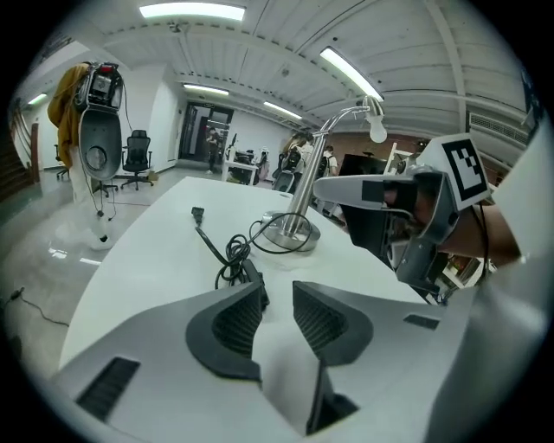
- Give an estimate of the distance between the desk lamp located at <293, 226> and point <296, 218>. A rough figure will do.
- The distance is about 19 millimetres.
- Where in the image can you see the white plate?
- I can't tell, because I don't see any white plate.
